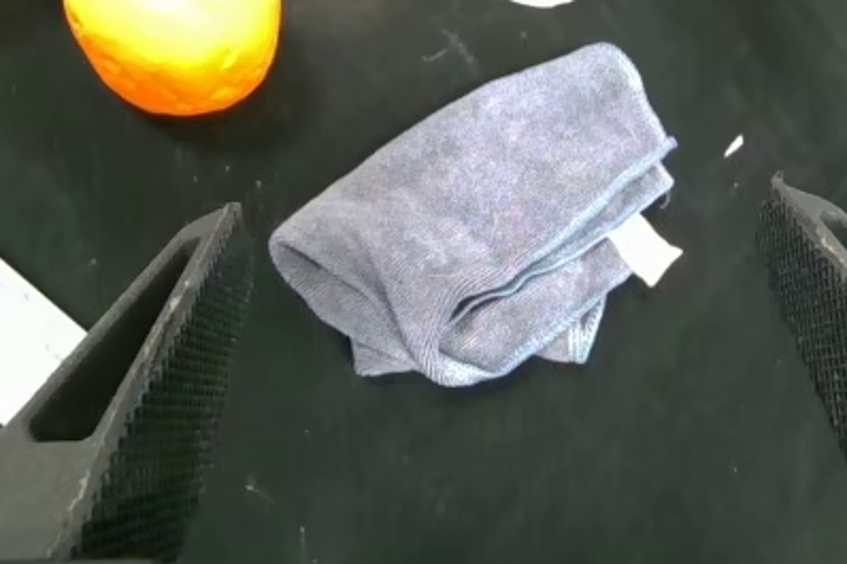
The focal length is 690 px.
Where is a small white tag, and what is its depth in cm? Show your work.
Pixel: (648, 254)
Endpoints: (619, 227), (666, 270)
Apparent size = sqrt((666 - 619)^2 + (270 - 227)^2) = 64 px
Physical size ≈ 2.8 cm
Distance from the camera = focal length * physical size / apparent size = 690 * 2.8 / 64 = 30.2 cm
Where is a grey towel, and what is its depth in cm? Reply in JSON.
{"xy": [450, 256], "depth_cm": 25.6}
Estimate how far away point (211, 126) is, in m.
0.27
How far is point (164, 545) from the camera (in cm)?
8.4
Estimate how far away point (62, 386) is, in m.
0.08
